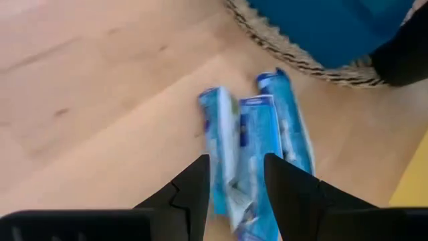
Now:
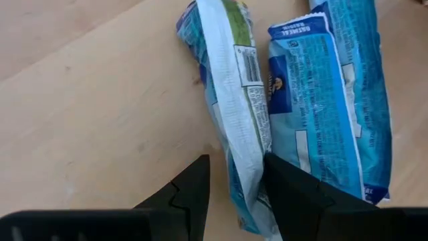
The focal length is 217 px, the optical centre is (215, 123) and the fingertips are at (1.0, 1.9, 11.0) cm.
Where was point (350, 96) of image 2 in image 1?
[285, 136]
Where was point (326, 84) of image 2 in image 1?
[269, 131]
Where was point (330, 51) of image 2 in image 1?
[272, 114]
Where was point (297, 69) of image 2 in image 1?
[254, 122]
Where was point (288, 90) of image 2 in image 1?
[248, 133]
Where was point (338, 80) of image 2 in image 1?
[276, 130]
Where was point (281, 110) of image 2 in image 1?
[244, 144]
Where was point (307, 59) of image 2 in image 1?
[259, 118]
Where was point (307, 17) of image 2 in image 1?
[260, 96]
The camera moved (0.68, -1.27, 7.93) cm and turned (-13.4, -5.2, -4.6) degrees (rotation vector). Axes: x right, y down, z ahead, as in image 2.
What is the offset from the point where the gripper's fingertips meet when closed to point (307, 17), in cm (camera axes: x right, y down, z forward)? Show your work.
In image 1: (260, 96)
Lens distortion: small
With the camera's turn undone = (260, 96) rotated by (13.4, 5.2, 4.6) degrees = (289, 46)
Disparity in y = 46 − 17 = 29 px
Pixels from centre = 46 − 123 = -77 px
Depth = (focal length × move down − pixels from centre × move ahead) / disparity = (217 × (-1.27) − (-77) × 7.93) / 29 = (-275.59 − (-610.61)) / 29 = 335.02 / 29 = 11.6 cm
Right of the camera = (x − centre x) × depth / focal length = (307 − 215) × 11.6 / 217 = 4.9 cm
Down from the camera = (y − centre y) × depth / focal length = (17 − 123) × 11.6 / 217 = -5.7 cm
Offset = (right, down, depth) − fingertips = (4.9, -5.7, 11.6) − (1.0, 1.9, 11.0) = (3.9, -7.6, 0.6) cm
Is that point where the fingertips would close? no
